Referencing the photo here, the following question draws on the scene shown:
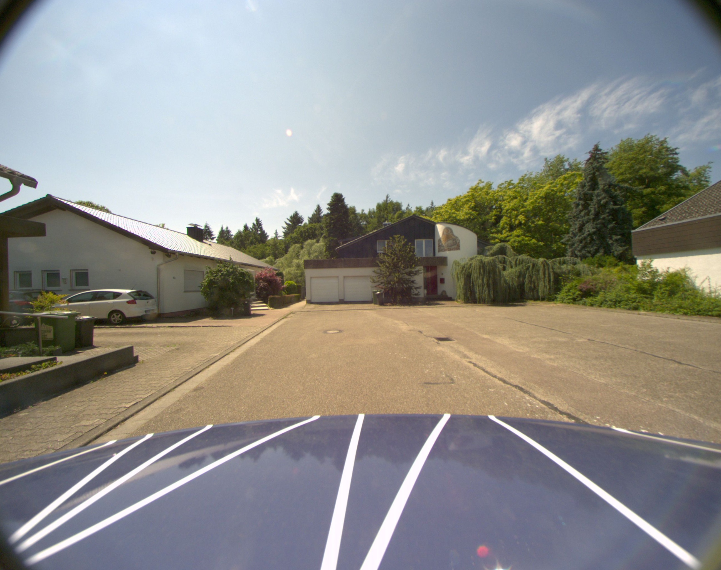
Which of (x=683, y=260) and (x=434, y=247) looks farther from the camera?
(x=434, y=247)

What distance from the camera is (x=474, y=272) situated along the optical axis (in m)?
16.5

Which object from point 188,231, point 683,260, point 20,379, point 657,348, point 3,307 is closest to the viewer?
point 20,379

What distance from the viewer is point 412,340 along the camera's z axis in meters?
7.91

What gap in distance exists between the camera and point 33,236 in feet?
23.6

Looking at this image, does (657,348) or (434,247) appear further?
(434,247)

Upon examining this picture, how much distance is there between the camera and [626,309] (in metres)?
11.9

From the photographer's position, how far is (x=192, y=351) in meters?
6.92

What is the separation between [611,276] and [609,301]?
139 inches

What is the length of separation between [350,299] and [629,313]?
16111 millimetres

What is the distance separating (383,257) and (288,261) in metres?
50.7

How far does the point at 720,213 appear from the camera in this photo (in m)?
11.5

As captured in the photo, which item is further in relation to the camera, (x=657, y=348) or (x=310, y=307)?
(x=310, y=307)

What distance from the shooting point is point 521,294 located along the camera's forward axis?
61.2 feet

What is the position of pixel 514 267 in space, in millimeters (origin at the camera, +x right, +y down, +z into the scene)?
(11487, -1526, 19021)

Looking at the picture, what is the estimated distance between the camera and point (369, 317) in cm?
1300

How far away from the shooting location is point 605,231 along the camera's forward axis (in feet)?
89.5

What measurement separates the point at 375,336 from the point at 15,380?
7.25m

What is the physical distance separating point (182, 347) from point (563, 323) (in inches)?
521

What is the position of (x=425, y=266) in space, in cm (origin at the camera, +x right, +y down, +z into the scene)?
(515, -173, 2049)

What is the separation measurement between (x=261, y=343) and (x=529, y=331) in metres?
8.86

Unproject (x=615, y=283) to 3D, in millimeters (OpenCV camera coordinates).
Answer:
(14167, -224, 14133)

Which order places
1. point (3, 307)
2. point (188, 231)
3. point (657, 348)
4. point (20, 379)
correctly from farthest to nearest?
point (188, 231) → point (3, 307) → point (657, 348) → point (20, 379)
